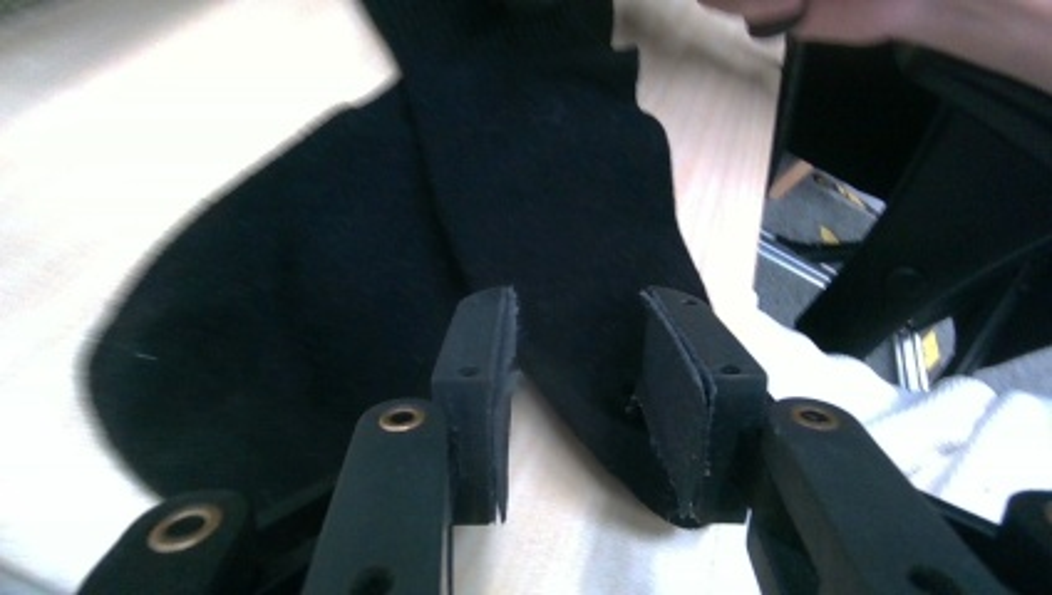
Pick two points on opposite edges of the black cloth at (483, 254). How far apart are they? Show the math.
Real size ≈ 14.1 cm
Edges: (175, 241), (690, 263)
Apparent size = sqrt((690 - 175)^2 + (263 - 241)^2) = 515 px
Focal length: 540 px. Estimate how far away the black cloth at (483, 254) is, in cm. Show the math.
Distance from the camera = focal length * real size / apparent size = 540 * 14.1 / 515 = 14.8 cm
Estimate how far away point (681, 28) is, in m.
0.278
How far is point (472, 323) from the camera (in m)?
0.091
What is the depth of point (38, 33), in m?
0.142
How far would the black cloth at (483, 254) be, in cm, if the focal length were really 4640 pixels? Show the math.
Distance from the camera = focal length * real size / apparent size = 4640 * 14.1 / 515 = 127.0 cm
